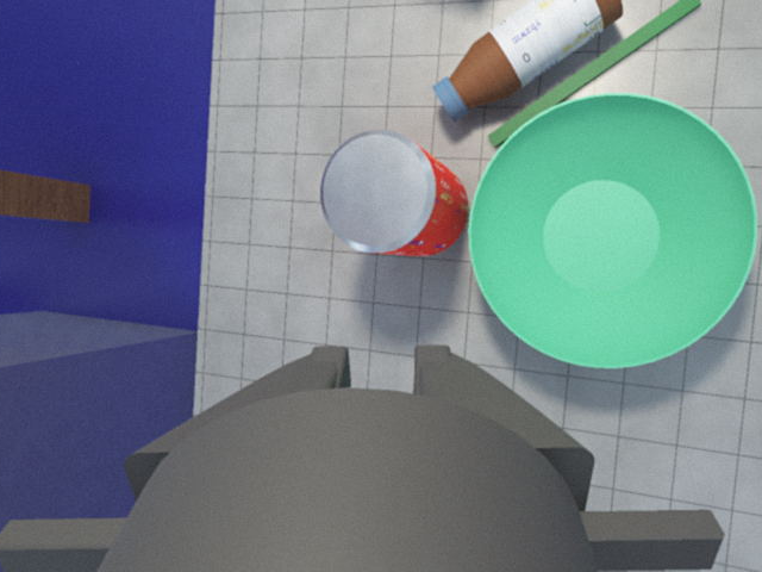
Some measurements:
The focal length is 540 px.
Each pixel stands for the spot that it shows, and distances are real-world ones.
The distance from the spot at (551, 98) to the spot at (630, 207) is 10 cm.
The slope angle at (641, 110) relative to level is 59 degrees.
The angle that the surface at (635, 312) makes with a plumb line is 46 degrees.
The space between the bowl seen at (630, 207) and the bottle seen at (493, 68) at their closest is 4 cm.
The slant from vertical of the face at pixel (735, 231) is 34 degrees.
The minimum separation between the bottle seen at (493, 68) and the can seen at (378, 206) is 3 cm.
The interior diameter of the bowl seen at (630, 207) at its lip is 17 cm.
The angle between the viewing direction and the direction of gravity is 20 degrees.
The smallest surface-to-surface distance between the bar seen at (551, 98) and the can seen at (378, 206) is 4 cm.
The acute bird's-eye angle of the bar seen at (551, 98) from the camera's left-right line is 32 degrees.
